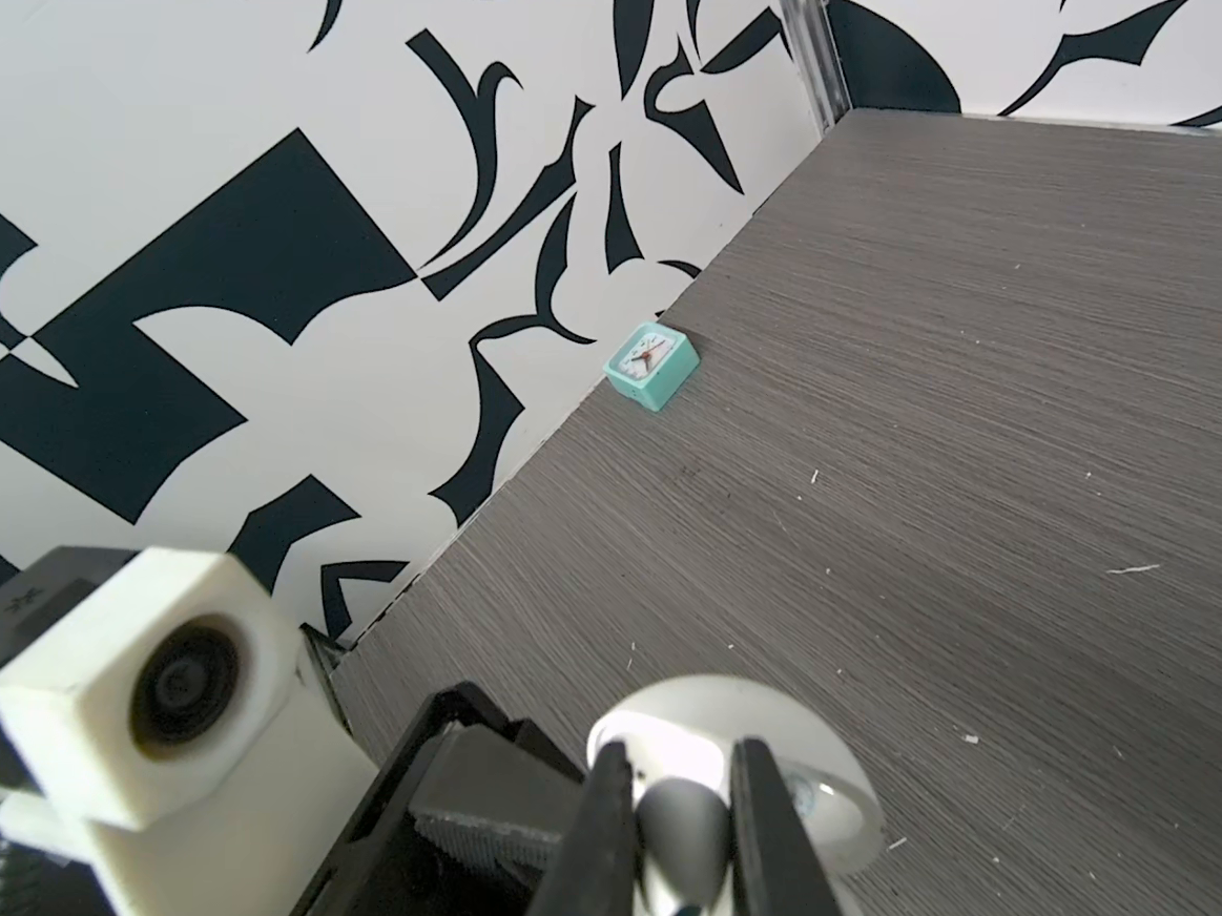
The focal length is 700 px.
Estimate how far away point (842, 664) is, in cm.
39.1
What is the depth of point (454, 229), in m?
0.601
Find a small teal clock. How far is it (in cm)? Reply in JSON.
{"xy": [657, 358], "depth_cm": 59.0}
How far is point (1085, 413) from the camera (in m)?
0.424
